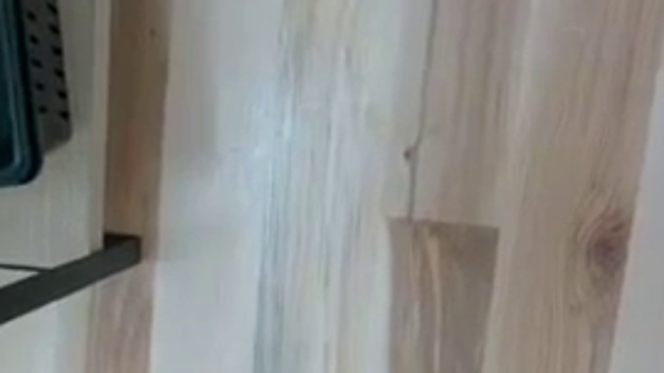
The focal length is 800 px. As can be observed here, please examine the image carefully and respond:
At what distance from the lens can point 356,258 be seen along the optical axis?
0.311 m

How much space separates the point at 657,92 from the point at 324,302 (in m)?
0.137

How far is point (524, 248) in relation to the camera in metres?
0.302

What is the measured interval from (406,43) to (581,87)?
0.206 ft

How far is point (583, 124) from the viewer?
11.73 inches

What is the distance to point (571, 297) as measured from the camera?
30.0 centimetres

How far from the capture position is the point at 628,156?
0.296 m

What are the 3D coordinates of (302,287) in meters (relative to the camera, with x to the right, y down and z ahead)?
(-0.012, 0.040, 0.314)

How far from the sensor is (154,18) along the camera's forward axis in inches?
12.52

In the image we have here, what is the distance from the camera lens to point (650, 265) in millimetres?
296

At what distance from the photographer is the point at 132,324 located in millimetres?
324

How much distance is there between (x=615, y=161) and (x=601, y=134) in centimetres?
1.1

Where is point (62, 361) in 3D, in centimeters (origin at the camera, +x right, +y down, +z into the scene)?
(-11.7, 7.6, 32.9)

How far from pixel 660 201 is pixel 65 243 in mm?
210

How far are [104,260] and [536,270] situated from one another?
0.160 metres

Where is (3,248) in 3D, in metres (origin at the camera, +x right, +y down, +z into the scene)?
(-0.123, 0.022, 0.285)

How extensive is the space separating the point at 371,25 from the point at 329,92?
0.028 m

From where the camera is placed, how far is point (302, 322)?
1.031 feet
